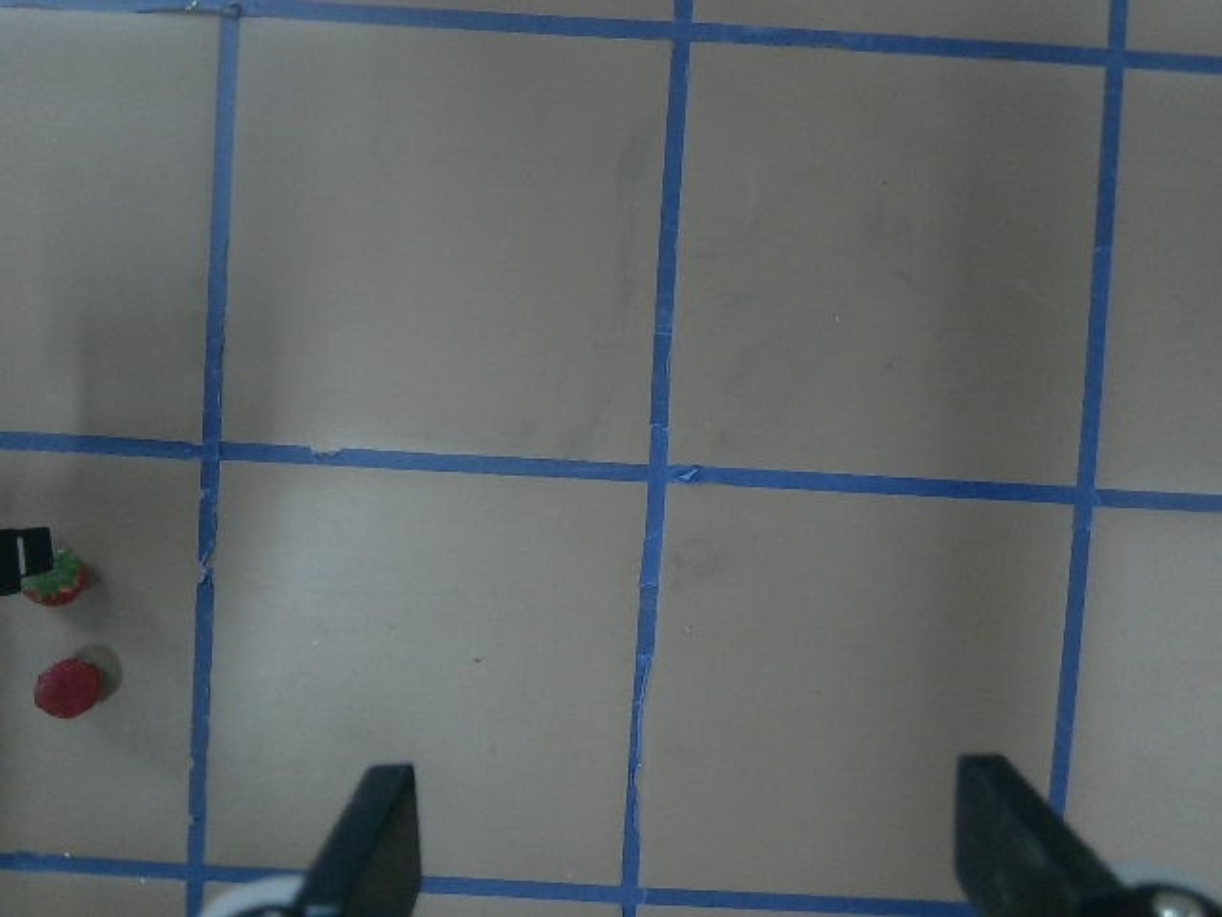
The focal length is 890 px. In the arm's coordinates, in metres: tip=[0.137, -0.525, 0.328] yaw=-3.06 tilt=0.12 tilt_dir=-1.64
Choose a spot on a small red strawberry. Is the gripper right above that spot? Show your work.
Small red strawberry: at (62, 583)
Spot straight below the gripper: (633, 574)
Error right in the picture ≈ -0.302 m
Error up in the picture ≈ 0.006 m
Picture right, in the arm's axes = (cos(yaw), sin(yaw)) = (cos(-3.06), sin(-3.06)) = (-0.997, -0.082)
Picture up, in the arm's axes = (-sin(yaw), cos(yaw)) = (0.082, -0.997)
Move = error right · picture right + error up · picture up = -0.302 · (-0.997, -0.082) + 0.006 · (0.082, -0.997) = (0.302, 0.019) m
Goal = tip + move = (0.137, -0.525) + (0.302, 0.019) = (0.439, -0.506) m
Distance to move = √(0.302² + 0.019²) = 0.303 m
Lined up (within 0.02 m)? 0.303 ≥ 0.02, so no
